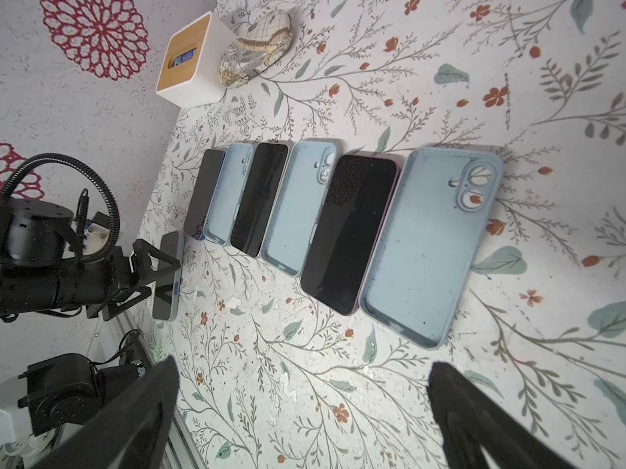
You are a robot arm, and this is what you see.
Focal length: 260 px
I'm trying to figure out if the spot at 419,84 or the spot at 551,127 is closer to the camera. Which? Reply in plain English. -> The nearer one is the spot at 551,127.
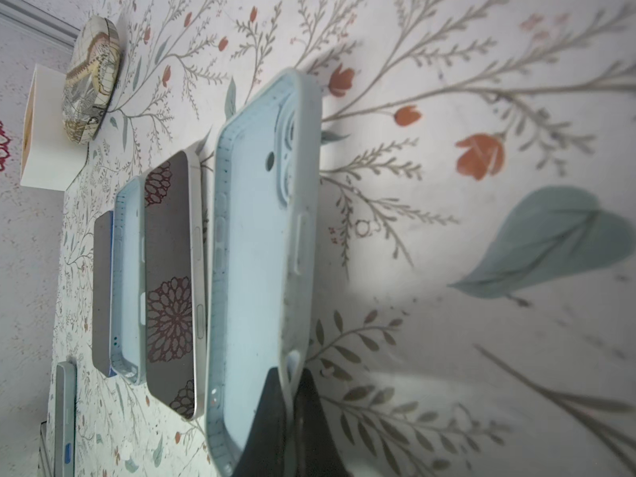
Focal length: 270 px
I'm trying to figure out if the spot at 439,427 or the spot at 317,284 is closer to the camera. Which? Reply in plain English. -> The nearer one is the spot at 439,427.
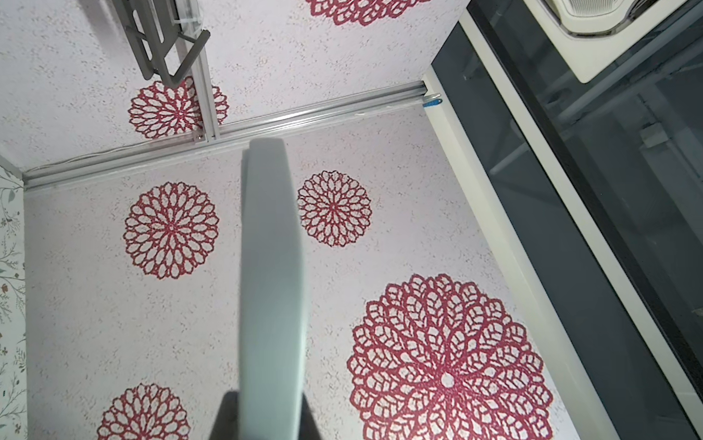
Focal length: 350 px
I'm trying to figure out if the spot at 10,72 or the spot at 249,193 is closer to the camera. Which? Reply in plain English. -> The nearer one is the spot at 249,193.
